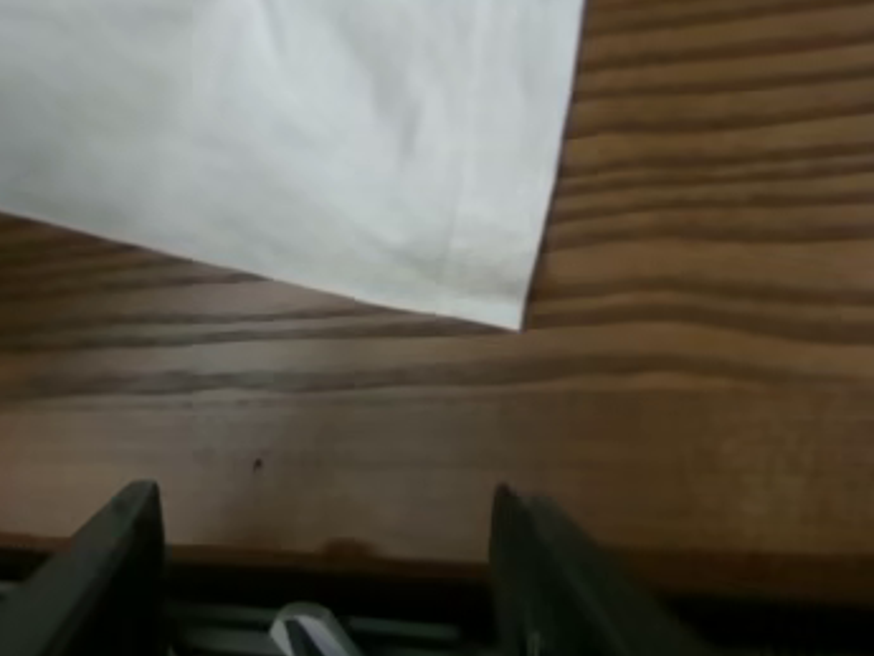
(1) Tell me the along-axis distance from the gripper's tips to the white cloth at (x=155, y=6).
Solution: 16.6 cm.
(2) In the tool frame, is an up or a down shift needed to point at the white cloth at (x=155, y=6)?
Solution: Up.
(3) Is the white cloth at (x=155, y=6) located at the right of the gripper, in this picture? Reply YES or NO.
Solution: NO.
